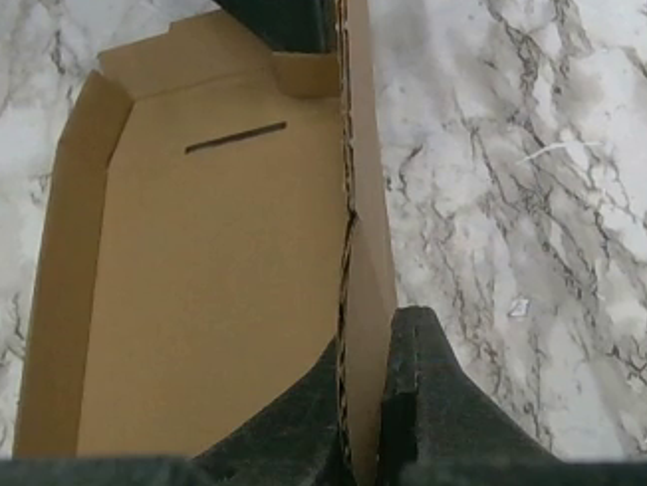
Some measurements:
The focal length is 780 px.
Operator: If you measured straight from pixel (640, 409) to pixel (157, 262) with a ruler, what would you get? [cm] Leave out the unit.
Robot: 20.7
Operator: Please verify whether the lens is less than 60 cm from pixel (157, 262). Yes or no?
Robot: yes
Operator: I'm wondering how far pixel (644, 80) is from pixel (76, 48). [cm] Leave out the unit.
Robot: 29.0
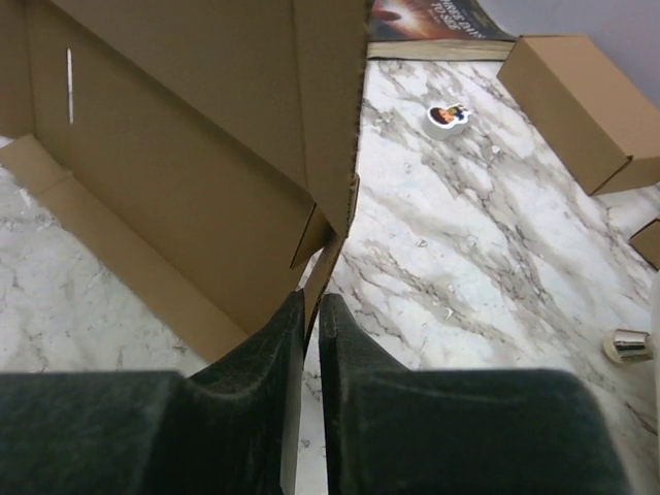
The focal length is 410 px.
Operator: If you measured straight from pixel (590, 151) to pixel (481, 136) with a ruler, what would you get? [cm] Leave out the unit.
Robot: 9.9
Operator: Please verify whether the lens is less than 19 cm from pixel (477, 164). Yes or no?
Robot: no
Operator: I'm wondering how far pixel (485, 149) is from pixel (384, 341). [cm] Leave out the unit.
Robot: 23.2
